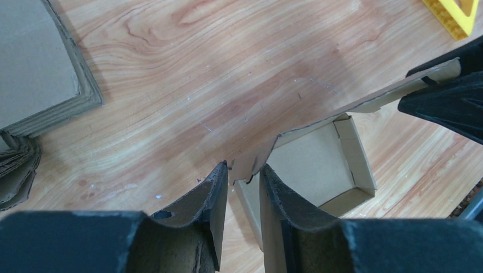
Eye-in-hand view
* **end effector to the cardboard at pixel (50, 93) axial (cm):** 3.5
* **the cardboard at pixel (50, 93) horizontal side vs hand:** left
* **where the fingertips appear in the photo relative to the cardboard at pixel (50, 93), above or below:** below
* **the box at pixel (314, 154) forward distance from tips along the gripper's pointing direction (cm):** 6.9
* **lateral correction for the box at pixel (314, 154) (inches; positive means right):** 2.9
